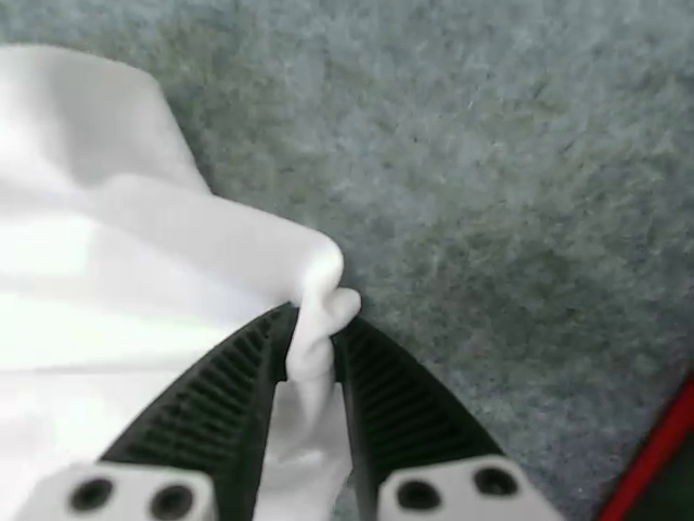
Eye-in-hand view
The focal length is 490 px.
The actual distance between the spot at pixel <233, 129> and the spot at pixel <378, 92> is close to 3.2 cm.
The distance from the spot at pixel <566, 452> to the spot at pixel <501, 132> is 9.2 cm.
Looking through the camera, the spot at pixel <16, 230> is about 11.4 cm away.
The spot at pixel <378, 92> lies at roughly 10.2 cm from the camera.
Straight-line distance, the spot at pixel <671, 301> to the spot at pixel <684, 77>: 5.1 cm.
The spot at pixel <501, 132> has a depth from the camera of 10.4 cm.
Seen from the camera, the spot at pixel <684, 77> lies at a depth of 9.8 cm.
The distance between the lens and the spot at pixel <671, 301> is 11.8 cm.
